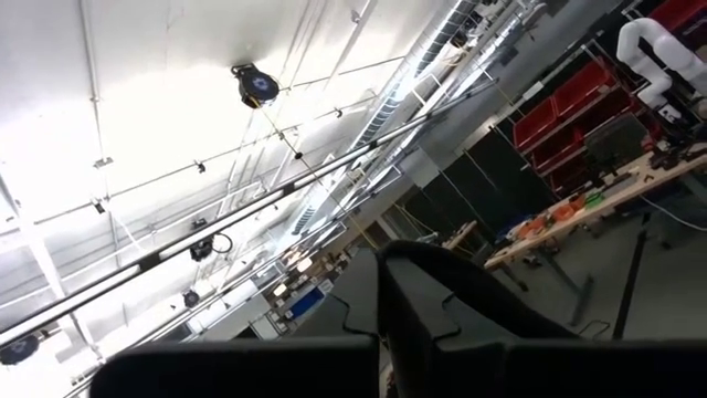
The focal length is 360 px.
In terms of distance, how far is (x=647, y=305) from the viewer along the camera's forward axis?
2368 mm

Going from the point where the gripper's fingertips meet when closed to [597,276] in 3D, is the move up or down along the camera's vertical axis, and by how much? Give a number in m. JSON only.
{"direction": "down", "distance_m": 0.626}

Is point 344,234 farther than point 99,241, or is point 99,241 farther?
point 344,234

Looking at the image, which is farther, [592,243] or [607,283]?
[592,243]

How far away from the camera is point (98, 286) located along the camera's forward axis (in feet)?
6.95

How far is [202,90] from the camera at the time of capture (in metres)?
2.67

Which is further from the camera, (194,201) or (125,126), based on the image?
(194,201)

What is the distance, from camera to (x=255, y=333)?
4.85 meters

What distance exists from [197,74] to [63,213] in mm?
1527

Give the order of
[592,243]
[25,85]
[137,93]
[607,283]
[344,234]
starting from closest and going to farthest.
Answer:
[25,85], [137,93], [607,283], [592,243], [344,234]

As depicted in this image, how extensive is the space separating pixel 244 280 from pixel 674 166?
15.757ft

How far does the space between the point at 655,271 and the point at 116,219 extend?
14.538 ft

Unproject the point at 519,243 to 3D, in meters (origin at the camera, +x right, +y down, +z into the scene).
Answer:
(1.337, 0.338, 2.907)

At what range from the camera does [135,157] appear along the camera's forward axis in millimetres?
2751

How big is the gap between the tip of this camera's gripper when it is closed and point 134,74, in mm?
2583

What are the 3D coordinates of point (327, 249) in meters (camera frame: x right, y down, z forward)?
(-0.410, 0.678, 5.183)

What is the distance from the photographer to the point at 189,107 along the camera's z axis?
2.72 m

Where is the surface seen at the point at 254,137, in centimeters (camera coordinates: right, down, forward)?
(-104.3, -66.6, 368.1)

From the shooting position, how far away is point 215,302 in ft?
16.17

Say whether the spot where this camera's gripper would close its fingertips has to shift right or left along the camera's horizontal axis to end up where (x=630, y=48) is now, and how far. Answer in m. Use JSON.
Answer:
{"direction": "right", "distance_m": 1.499}

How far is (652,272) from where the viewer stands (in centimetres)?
261.2

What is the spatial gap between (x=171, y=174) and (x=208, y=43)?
137.4cm

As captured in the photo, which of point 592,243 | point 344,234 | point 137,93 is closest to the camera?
point 137,93

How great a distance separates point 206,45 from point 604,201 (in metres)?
2.84

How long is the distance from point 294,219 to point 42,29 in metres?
3.96

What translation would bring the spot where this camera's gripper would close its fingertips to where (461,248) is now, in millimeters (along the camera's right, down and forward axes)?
(1158, 489, 3857)

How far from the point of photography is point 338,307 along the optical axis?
2.65 inches
